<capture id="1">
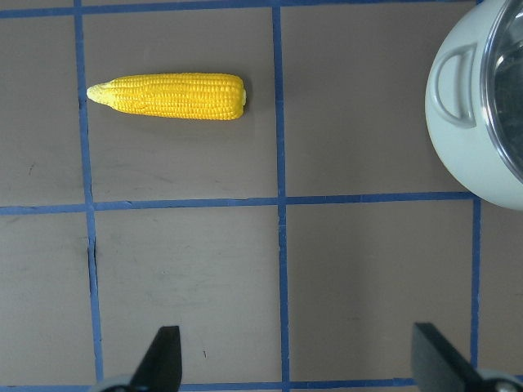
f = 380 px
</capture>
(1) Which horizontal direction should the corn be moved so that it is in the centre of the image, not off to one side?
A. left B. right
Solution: B. right
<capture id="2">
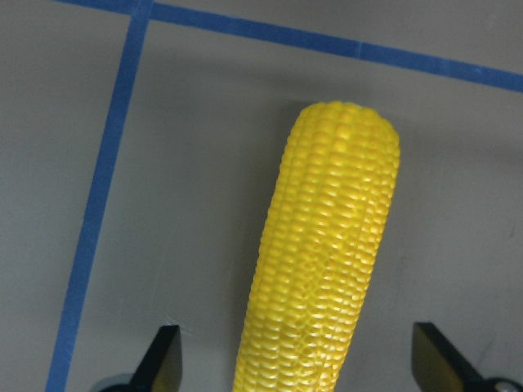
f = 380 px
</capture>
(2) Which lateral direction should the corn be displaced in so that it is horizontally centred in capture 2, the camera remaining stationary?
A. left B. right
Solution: A. left
